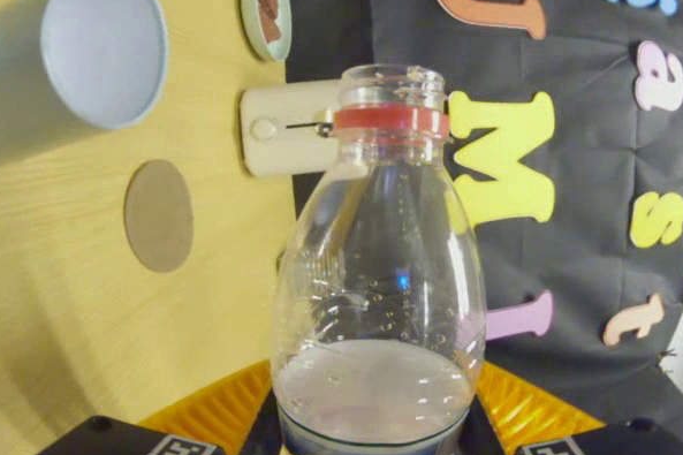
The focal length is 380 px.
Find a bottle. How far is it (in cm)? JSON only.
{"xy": [377, 309], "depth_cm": 8.7}
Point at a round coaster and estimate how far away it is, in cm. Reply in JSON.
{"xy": [159, 215], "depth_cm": 29.5}
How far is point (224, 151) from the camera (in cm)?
43.7
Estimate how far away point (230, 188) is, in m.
0.453
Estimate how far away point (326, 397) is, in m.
0.085
